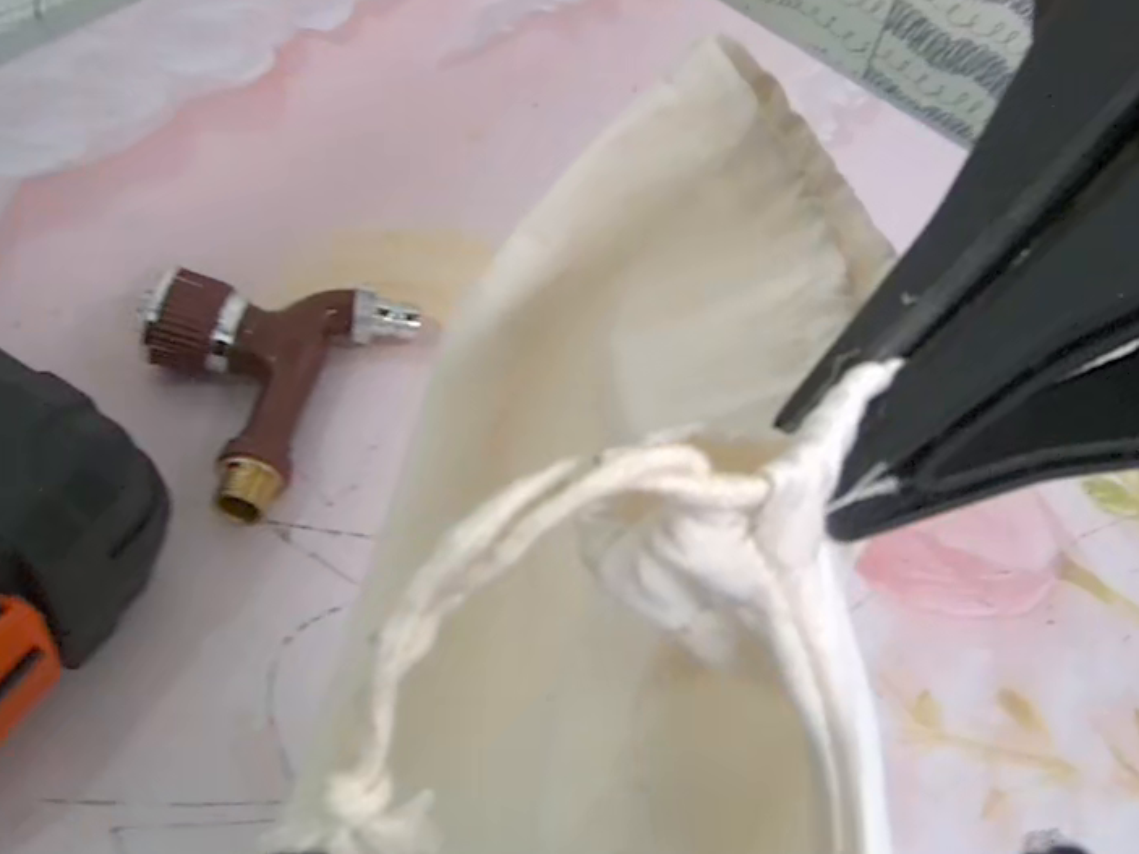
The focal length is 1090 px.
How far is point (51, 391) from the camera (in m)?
0.350
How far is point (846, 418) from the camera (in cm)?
12.9
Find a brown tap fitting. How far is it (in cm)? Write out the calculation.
Pixel: (203, 329)
Edge pixels: (164, 279), (307, 401)
Span in pixels = sqrt((307 - 164)^2 + (401 - 279)^2) = 188 px
Actual span: about 7.2 cm
Depth = focal length * actual span / span in pixels = 1090 * 7.2 / 188 = 41.7 cm
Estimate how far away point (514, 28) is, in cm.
65.9
